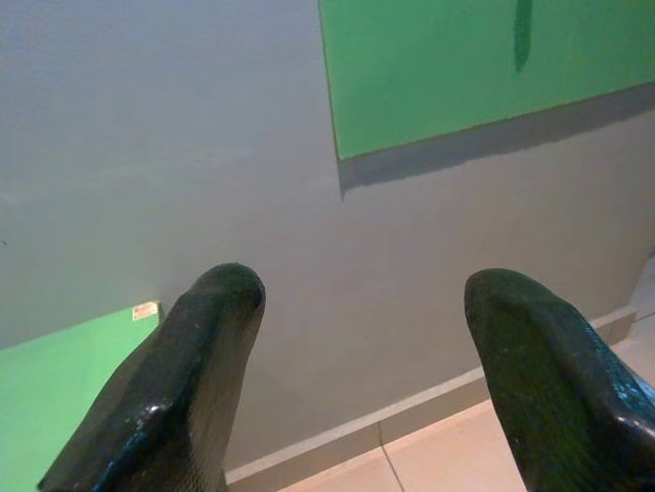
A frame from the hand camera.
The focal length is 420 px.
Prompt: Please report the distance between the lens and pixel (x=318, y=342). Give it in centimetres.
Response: ~63.6 centimetres

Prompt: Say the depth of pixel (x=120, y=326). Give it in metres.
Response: ~0.462 metres

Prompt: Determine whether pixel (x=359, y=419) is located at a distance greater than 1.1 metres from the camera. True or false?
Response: False

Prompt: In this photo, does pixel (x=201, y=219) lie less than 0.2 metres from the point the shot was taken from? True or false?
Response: False

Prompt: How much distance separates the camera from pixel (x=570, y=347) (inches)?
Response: ~2.6 inches

